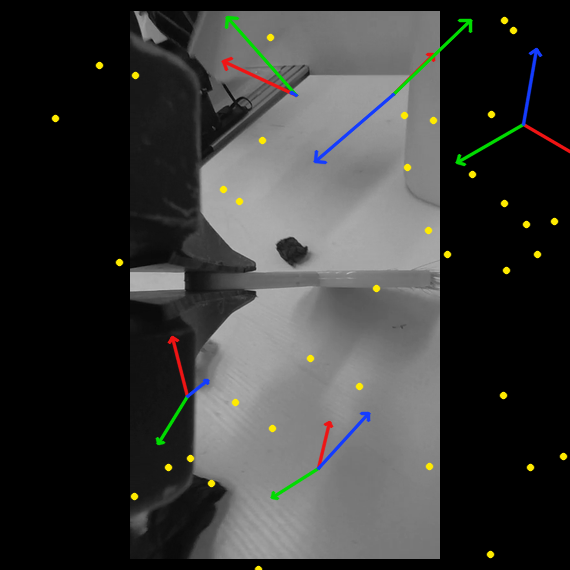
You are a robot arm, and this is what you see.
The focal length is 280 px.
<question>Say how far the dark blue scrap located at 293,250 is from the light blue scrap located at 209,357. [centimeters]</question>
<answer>14.4cm</answer>
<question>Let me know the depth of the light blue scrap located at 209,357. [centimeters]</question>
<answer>27.3cm</answer>
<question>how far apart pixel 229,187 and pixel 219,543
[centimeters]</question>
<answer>41.6cm</answer>
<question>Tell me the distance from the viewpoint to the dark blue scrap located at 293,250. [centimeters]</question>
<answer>31.3cm</answer>
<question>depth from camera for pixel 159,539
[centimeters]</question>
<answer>18.7cm</answer>
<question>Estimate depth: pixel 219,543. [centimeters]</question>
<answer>18.9cm</answer>
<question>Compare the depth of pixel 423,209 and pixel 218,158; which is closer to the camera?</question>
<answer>pixel 423,209</answer>
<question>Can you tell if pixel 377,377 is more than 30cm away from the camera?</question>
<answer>no</answer>
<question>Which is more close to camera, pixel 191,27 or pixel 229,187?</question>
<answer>pixel 191,27</answer>
